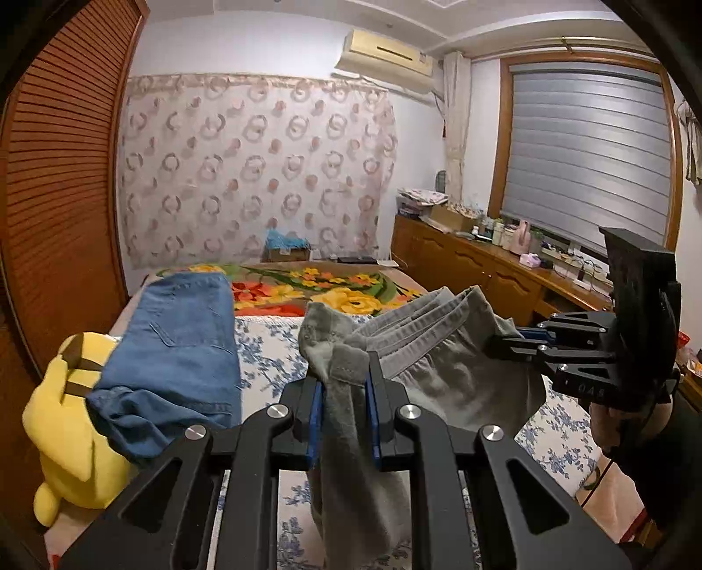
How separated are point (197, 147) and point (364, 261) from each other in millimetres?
1633

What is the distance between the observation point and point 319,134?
1817mm

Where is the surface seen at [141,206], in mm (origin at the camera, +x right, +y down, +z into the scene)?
(-1503, -657, 1526)

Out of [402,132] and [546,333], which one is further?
[402,132]

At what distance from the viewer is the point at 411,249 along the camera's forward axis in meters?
2.201

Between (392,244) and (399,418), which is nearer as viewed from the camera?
(399,418)

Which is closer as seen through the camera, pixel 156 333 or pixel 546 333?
pixel 546 333

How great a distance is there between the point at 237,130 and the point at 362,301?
1.523 meters

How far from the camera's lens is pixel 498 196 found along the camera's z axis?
1.777 m

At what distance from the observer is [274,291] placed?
1.193 metres

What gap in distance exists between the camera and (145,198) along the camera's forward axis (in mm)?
1515

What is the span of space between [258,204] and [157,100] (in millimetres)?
1217

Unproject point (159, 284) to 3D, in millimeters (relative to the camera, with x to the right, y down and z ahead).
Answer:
(-270, -15, 332)

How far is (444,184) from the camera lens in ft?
7.085

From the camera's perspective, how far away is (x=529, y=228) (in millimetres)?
1456

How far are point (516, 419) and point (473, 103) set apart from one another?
2.540 metres

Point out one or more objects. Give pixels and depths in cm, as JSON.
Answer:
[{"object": "pants", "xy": [438, 350], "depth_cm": 16.7}]

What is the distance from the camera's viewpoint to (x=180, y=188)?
1607 millimetres
